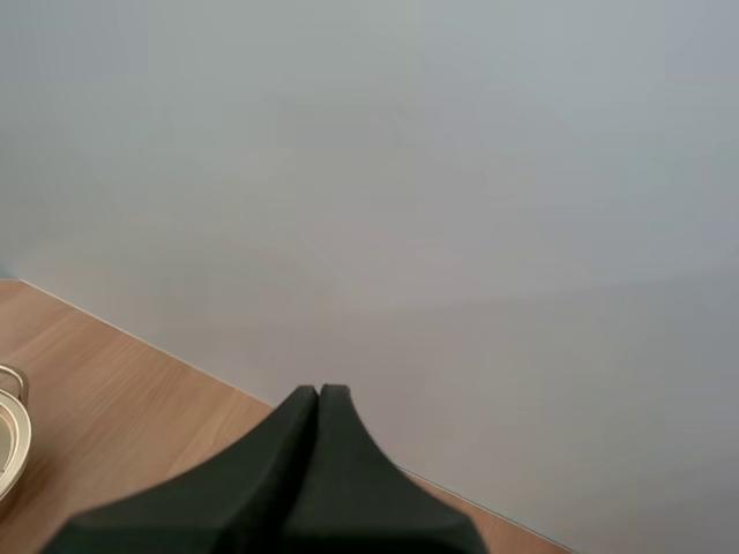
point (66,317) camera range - 65 cm
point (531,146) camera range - 31 cm
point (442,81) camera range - 30 cm
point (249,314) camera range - 53 cm
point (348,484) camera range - 7 cm
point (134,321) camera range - 63 cm
